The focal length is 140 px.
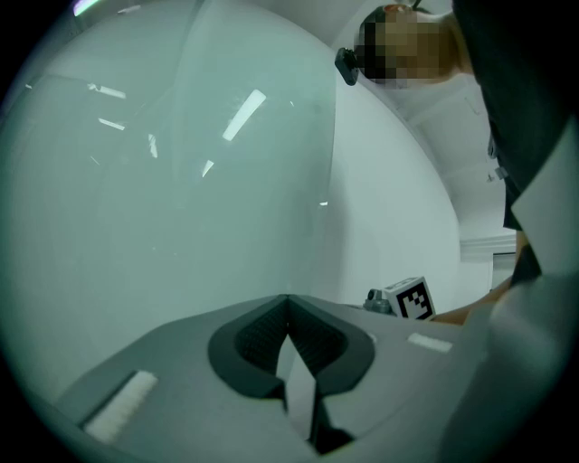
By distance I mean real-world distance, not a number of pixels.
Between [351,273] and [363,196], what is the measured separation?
0.765ft

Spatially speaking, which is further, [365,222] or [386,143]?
[386,143]

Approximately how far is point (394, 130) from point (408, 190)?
0.39 m

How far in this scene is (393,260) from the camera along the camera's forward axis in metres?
0.39

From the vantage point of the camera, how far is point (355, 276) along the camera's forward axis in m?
0.34

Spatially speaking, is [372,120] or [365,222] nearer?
[365,222]

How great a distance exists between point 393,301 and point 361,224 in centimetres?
25.3

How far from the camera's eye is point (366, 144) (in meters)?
0.43

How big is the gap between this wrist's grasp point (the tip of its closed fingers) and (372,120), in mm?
799

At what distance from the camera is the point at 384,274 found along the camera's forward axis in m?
0.37

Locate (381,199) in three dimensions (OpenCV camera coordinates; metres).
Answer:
(0.317, -0.107, 0.409)

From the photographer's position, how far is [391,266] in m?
0.38

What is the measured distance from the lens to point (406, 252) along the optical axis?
1.328 feet

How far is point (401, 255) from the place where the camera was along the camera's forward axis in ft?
1.31

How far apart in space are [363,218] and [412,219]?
0.918 ft

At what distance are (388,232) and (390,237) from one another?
17 millimetres

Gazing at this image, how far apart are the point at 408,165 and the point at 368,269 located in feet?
1.82

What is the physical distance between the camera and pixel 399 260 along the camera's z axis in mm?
394

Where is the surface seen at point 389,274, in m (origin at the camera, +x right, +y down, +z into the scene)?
(0.332, 0.145, 0.378)

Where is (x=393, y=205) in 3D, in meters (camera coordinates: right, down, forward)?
(0.378, -0.090, 0.420)

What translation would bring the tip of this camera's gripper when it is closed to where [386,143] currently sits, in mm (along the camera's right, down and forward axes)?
(439, -452, 369)

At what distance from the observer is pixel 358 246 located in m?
0.36
